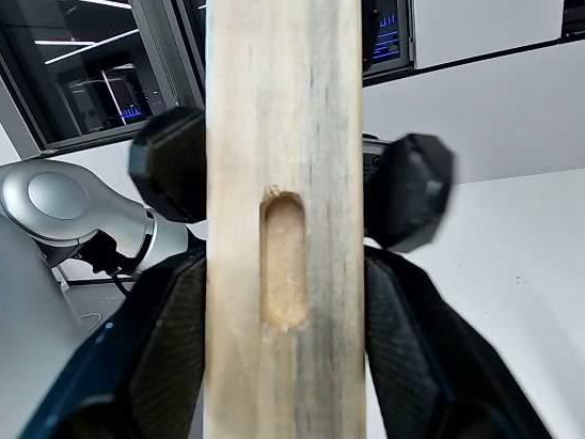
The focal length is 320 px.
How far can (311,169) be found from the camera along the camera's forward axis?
0.260 ft

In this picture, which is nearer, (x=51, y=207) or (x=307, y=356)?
(x=307, y=356)

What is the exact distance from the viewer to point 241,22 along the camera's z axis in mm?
87

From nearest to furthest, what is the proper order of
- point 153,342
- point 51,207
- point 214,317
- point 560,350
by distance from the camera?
1. point 153,342
2. point 214,317
3. point 51,207
4. point 560,350

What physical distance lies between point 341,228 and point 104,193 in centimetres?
29.1

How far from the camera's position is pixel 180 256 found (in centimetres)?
8.4

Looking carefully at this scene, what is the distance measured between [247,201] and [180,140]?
34 mm

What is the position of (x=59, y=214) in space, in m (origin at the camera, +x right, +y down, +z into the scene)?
(-0.193, -0.004, 0.271)

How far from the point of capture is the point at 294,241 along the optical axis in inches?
3.10

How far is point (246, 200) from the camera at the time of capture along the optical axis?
0.080 metres

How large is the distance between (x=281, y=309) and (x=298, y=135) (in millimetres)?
43

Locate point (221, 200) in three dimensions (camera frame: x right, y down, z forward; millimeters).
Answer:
(-18, -5, 81)

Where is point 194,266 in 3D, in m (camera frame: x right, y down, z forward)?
(-0.024, 0.011, 0.078)

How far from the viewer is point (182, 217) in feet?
0.328

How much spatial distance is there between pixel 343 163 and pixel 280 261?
28mm

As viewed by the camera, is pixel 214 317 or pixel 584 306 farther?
pixel 584 306

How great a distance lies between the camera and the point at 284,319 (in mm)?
76

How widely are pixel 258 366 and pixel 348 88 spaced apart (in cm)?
7.2

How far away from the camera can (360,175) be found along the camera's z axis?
0.264 ft

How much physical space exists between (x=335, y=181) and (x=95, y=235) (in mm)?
293

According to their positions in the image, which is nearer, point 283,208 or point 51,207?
point 283,208

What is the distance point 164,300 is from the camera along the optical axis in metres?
0.065

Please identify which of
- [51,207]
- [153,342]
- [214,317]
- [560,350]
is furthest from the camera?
[560,350]
